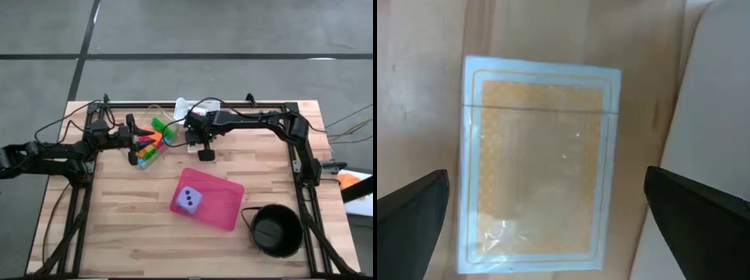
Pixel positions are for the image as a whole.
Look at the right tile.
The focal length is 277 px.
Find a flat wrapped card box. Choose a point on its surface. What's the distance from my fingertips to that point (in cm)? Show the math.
Where the fingertips would meet: at (554, 184), depth ≈ 10.9 cm
Flat wrapped card box: at (542, 163), depth ≈ 12.0 cm
Forward = object depth - fingertip depth = 12.0 - 10.9 = 1.1 cm
Right of the fingertips ≈ -0.4 cm
Down from the fingertips ≈ -0.7 cm
Total distance = sqrt(forward^2 + right^2 + down^2) = sqrt(1.1^2 + (-0.4)^2 + (-0.7)^2) = 1.4 cm
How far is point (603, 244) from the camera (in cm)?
13.0
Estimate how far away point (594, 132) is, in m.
0.12
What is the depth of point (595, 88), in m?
0.12
